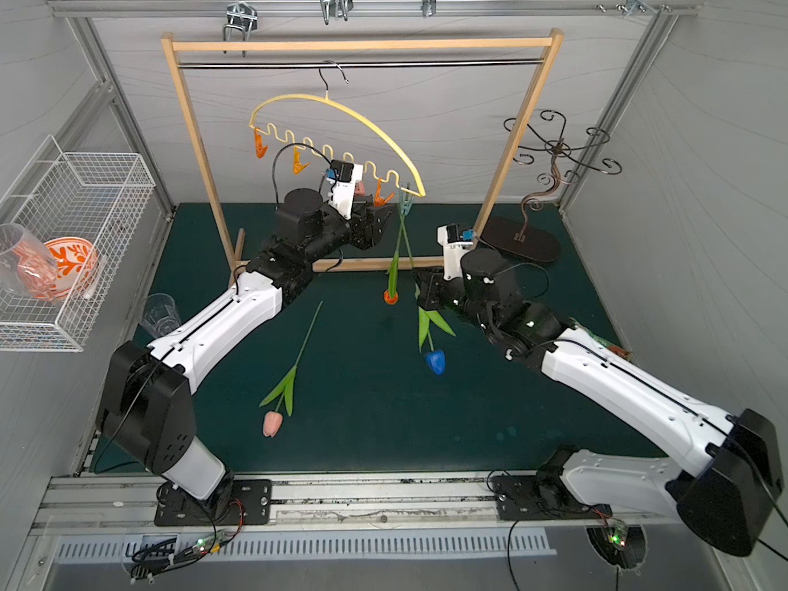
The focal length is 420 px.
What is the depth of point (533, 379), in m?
0.551
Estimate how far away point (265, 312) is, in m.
0.569
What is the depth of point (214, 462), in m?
0.637
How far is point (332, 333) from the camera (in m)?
0.969
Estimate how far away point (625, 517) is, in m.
0.749
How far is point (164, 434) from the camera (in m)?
0.430
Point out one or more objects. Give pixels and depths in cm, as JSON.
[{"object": "pink artificial tulip", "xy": [273, 423], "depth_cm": 81.9}, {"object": "aluminium base rail", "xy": [296, 500], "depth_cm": 76.7}, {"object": "dark metal jewelry stand", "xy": [520, 236], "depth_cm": 113.8}]
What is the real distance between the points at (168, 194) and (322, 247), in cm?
76.8
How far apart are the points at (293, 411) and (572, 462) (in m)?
0.499
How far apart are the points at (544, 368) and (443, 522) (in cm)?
39.9
